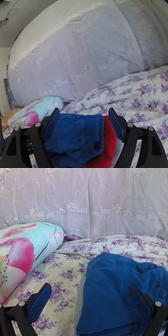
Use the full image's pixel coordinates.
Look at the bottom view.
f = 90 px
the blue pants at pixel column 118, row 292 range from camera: 12.6cm
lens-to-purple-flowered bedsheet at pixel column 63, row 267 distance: 33.9cm
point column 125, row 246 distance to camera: 36.0cm
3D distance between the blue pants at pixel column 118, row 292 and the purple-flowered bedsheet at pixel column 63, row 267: 24.8cm
